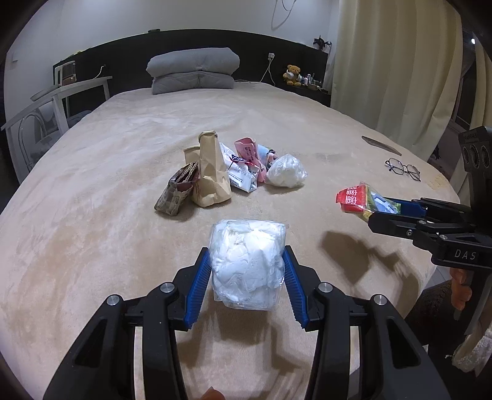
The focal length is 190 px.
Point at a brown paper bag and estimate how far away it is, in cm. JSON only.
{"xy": [212, 188], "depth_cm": 21.4}
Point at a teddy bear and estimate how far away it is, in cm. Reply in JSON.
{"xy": [292, 77], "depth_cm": 164.3}
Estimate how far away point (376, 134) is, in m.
0.66
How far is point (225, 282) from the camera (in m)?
0.09
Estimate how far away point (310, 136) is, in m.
0.46
